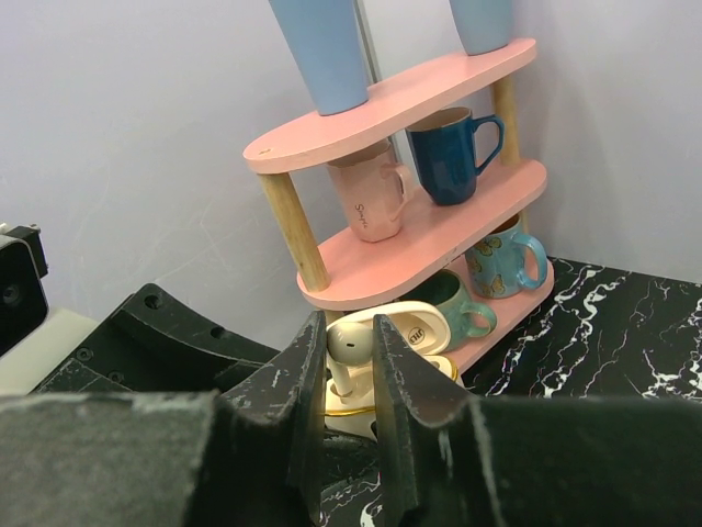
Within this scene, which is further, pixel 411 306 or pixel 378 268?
pixel 378 268

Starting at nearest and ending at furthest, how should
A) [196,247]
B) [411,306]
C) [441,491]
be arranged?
[441,491], [411,306], [196,247]

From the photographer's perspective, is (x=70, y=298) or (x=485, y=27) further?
(x=70, y=298)

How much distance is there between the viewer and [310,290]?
0.497 m

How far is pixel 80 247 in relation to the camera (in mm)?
546

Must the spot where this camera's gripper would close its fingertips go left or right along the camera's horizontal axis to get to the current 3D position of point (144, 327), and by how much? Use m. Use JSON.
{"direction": "left", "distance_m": 0.086}

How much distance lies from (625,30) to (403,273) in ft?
1.264

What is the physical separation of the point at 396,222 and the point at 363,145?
0.552 feet

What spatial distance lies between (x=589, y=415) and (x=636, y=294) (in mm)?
699

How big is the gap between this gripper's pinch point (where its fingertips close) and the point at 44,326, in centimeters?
12.9

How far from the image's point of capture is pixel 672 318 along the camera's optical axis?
21.93 inches

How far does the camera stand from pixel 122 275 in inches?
23.04

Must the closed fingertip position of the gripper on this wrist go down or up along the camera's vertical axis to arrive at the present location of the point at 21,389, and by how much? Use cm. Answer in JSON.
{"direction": "down", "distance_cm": 2.4}

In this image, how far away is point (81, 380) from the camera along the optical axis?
155mm

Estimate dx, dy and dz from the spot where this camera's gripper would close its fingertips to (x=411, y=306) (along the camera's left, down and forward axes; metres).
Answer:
(-0.023, -0.005, 0.010)

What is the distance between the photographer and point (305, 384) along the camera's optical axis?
9.1cm

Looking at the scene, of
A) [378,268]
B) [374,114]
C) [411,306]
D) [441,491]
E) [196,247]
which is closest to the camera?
[441,491]

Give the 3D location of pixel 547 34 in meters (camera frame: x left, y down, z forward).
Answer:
(-0.250, -0.303, 0.552)

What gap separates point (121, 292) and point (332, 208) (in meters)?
0.378

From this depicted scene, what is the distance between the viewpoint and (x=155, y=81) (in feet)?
1.842

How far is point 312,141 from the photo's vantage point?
40.2 centimetres

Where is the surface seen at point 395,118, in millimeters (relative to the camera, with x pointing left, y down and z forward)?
(-37, -138, 396)

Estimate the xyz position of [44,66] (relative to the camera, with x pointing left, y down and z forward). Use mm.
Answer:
(355, -230, 485)

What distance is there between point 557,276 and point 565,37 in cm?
34.9

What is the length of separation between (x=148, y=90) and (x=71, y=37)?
0.308ft

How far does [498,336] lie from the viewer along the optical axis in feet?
1.933

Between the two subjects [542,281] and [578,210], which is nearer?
[542,281]
